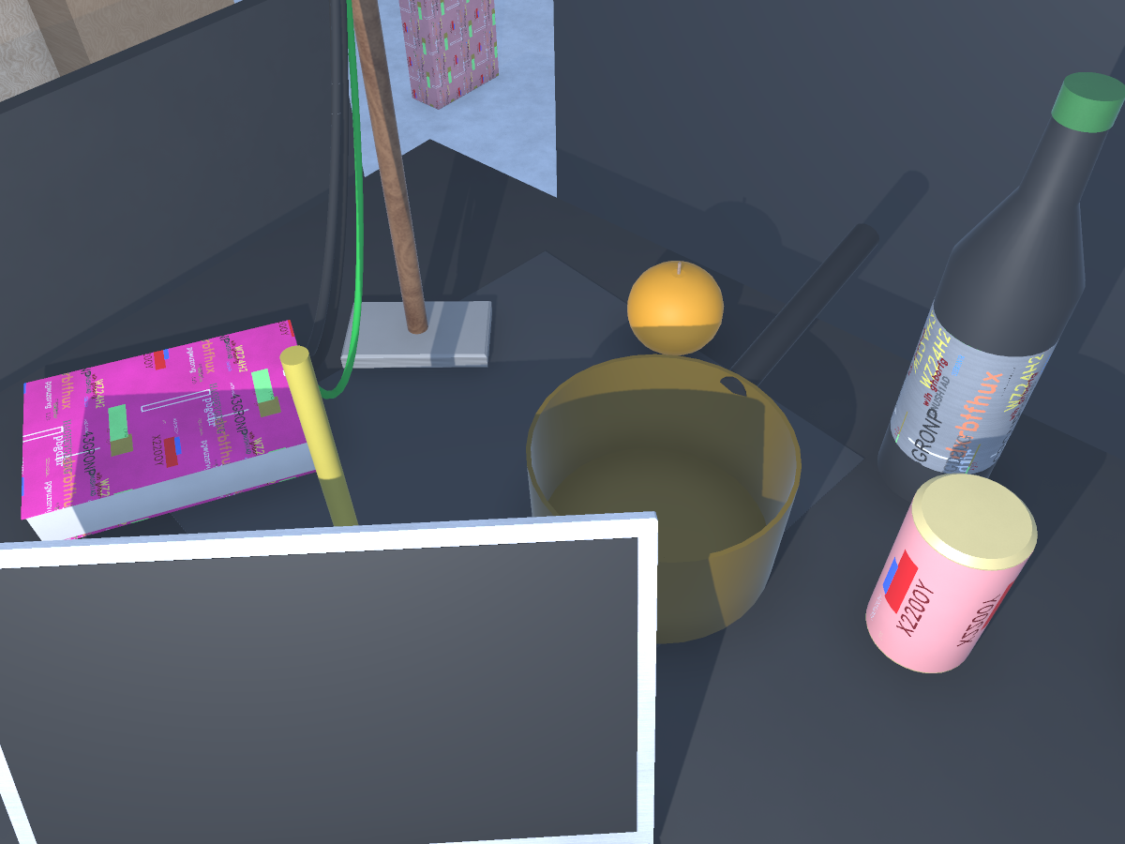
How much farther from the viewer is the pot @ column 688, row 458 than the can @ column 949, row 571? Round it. 19 cm
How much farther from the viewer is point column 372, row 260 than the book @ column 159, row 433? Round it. 19 cm
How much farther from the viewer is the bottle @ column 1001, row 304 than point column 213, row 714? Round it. 8 cm
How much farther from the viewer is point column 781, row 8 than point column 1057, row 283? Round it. 38 cm
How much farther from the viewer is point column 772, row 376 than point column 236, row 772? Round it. 29 cm
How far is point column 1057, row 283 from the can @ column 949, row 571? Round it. 17 cm
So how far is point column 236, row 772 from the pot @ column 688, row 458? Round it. 37 cm
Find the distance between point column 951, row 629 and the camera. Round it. 54 cm
